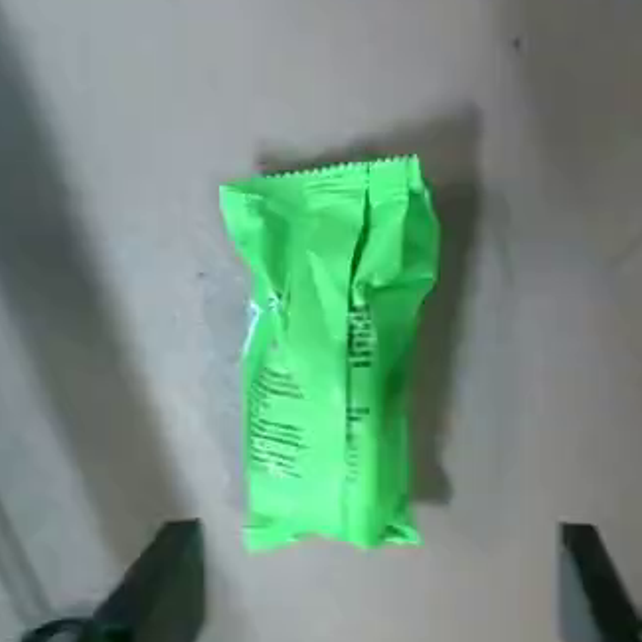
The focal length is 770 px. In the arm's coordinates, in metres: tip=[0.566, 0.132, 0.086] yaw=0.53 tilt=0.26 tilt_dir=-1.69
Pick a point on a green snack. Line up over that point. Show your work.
Green snack: pixel (330, 350)
Spot straight below the gripper: (441, 371)
Gap right in the picture ≈ -0.024 m
Gap up in the picture ≈ 0.021 m
Picture right, in the arm's axes = (cos(yaw), sin(yaw)) = (cos(0.53), sin(0.53)) = (0.863, 0.506)
Picture up, in the arm's axes = (-sin(yaw), cos(yaw)) = (-0.506, 0.863)
Move = gap right × picture right + gap up × picture up = -0.024 × (0.863, 0.506) + 0.021 × (-0.506, 0.863) = (-0.031, 0.006) m
Goal = tip + move = (0.566, 0.132) + (-0.031, 0.006) = (0.535, 0.138) m
Length of the move = √((-0.031)² + 0.006²) = 0.032 m
Lined up before the move (within 0.02 m)? 0.032 ≥ 0.02, so no
